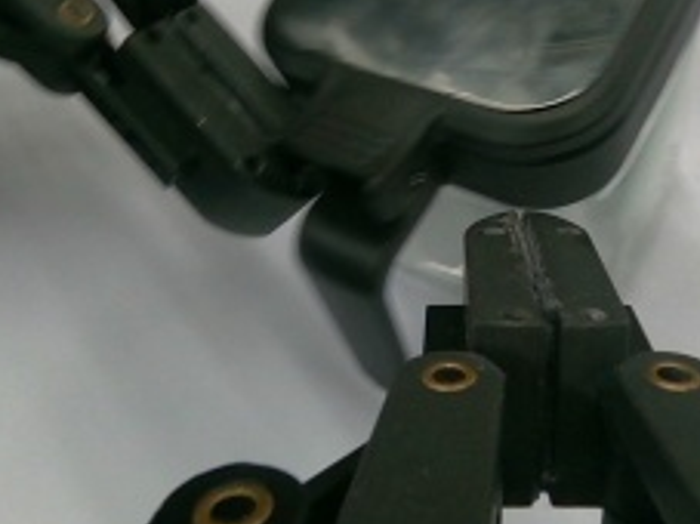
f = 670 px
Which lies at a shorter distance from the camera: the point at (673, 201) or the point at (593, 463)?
point at (593, 463)
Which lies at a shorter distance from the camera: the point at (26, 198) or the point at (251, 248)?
point at (251, 248)
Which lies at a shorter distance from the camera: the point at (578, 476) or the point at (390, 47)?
point at (578, 476)
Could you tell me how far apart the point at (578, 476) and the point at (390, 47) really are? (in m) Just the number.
0.079
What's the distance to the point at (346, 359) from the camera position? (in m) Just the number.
0.188
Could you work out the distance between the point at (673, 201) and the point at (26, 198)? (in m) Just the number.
0.226
